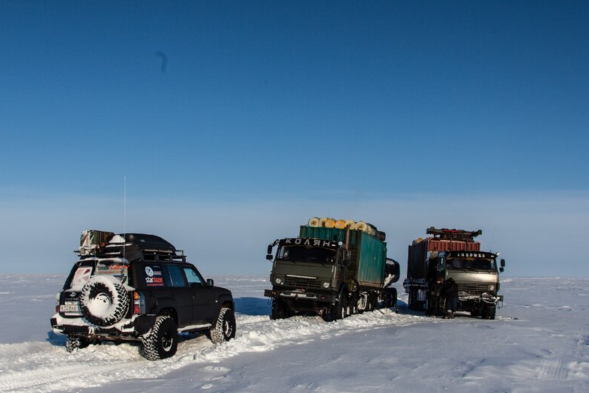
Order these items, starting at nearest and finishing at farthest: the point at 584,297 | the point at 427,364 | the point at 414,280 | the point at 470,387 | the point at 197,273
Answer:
the point at 470,387 → the point at 427,364 → the point at 197,273 → the point at 414,280 → the point at 584,297

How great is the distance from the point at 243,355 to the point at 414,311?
53.0ft

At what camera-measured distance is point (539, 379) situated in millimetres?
8888

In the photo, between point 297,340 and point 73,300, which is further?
point 297,340

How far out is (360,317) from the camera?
20350 millimetres

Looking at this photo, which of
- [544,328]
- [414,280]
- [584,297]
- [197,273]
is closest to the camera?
[197,273]

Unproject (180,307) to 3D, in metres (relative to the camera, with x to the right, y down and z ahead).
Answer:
(-2.22, 2.17, 11.15)

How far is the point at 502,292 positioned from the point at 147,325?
38.9m

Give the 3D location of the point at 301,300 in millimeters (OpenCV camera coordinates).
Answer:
(225, 3333, 18473)

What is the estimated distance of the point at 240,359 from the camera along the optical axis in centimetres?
1049

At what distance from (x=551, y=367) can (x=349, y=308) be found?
10.7 m

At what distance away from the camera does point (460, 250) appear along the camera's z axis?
23558 millimetres

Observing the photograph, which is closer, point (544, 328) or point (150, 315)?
point (150, 315)

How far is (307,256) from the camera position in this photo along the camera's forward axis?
1910 cm

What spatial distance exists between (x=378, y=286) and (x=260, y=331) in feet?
34.1

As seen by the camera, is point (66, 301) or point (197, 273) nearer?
point (66, 301)

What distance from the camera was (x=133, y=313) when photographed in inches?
389

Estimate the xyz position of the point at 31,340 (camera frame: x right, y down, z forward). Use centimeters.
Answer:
(-606, 331, 1308)

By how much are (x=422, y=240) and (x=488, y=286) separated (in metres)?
5.64

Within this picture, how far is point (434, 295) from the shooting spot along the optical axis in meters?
22.0

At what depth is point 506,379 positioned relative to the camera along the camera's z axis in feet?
28.8

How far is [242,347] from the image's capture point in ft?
38.6

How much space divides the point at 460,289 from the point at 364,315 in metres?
3.53
